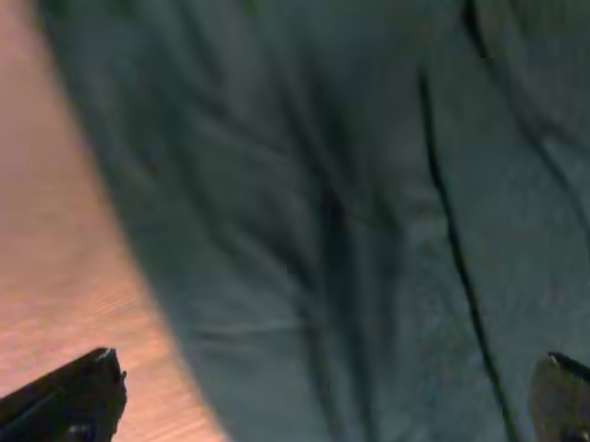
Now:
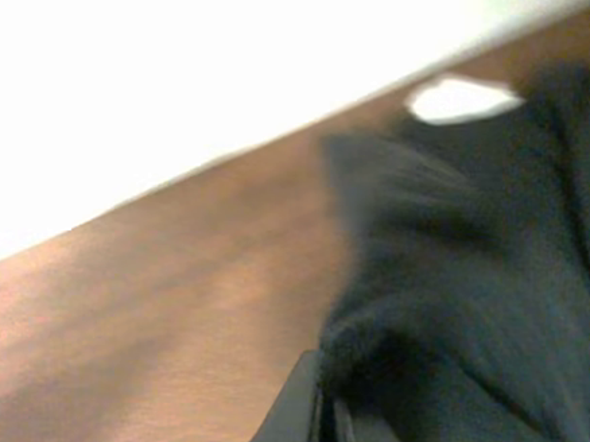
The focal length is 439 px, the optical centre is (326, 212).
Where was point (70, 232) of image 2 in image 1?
out of view
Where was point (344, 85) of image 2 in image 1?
out of view
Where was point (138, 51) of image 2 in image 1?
out of view
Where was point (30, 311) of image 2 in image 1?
out of view
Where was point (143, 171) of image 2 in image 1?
out of view
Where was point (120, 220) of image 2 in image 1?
out of view
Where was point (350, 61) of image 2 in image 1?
out of view
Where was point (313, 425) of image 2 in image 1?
on the gripper
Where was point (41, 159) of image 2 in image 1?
out of view
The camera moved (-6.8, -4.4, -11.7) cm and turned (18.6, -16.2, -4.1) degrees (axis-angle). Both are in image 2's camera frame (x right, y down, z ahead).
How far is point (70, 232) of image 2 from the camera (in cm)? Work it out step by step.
Same point in image 1: out of view, so can't triangulate
Depth by eye ≈ 44.4 cm
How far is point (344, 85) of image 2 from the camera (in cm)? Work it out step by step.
Same point in image 1: out of view, so can't triangulate
Depth by eye ≈ 41.0 cm
